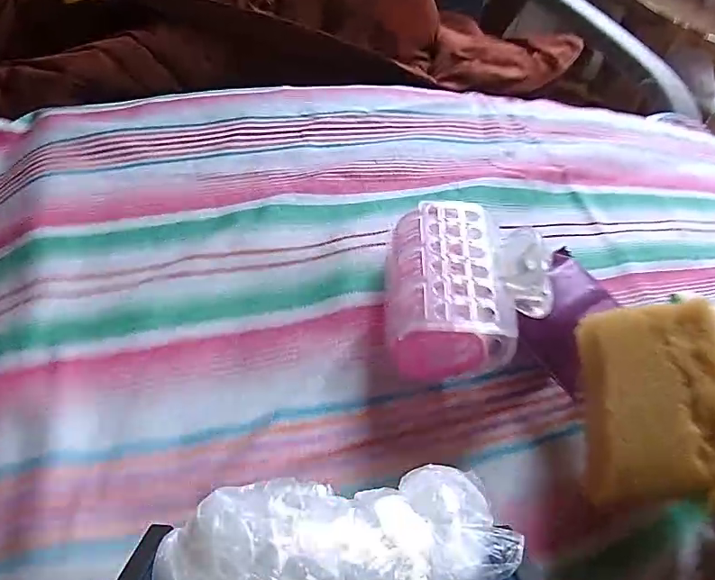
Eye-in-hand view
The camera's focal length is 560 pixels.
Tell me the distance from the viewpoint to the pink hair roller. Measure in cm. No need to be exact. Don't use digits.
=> Nineteen centimetres
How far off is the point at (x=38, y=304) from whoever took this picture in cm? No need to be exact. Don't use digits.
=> Nineteen centimetres
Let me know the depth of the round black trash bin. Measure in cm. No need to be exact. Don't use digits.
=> Not in this picture
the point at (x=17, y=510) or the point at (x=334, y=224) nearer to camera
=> The point at (x=17, y=510)
